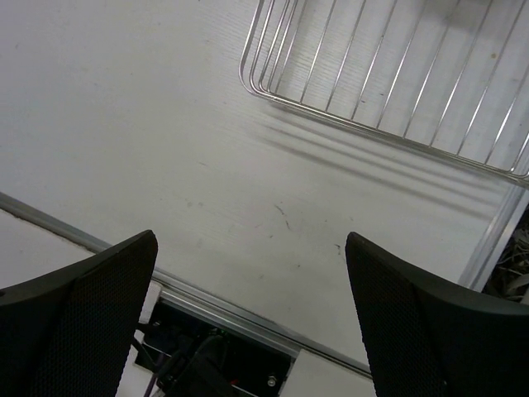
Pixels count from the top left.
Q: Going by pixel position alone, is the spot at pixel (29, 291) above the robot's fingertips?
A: No.
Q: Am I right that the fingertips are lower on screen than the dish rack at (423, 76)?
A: Yes.
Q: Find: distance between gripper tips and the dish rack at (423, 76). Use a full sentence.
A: Measured from the fingertips, the dish rack is 0.326 m away.
